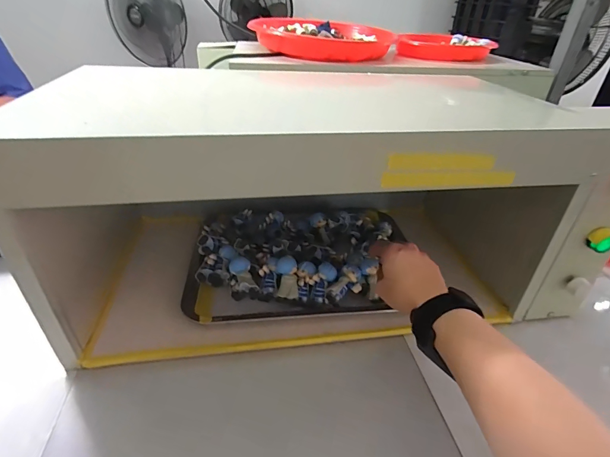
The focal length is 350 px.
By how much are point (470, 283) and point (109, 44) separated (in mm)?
1993

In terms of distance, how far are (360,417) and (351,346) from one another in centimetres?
8.3

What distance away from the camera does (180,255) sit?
0.629m

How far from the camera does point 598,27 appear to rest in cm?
125.3

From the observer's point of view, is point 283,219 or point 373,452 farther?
point 283,219

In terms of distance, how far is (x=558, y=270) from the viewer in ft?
1.446

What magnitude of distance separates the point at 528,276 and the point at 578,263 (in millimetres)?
63

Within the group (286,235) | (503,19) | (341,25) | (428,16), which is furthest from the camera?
(428,16)

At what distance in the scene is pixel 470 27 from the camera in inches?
81.14

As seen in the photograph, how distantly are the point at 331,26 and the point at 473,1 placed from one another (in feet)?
5.796

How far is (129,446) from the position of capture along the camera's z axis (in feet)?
1.158

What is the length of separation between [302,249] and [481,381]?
0.318 metres

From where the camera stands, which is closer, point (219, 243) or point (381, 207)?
point (219, 243)

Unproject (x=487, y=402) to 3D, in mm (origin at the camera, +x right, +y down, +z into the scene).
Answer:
(127, 121, 241)

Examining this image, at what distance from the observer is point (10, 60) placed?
3.726ft

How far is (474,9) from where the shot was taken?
2.011m

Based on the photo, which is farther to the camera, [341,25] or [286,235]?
[341,25]

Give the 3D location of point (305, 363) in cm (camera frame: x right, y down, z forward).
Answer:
(0.0, 16.9, 43.8)

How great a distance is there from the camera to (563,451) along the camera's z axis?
0.636ft

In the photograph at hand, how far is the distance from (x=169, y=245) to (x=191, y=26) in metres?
1.626

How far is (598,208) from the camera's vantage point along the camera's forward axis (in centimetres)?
39.5

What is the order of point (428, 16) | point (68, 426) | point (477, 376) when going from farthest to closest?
point (428, 16) > point (68, 426) > point (477, 376)

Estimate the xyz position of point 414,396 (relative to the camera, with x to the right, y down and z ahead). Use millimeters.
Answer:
(123, 190, 391)
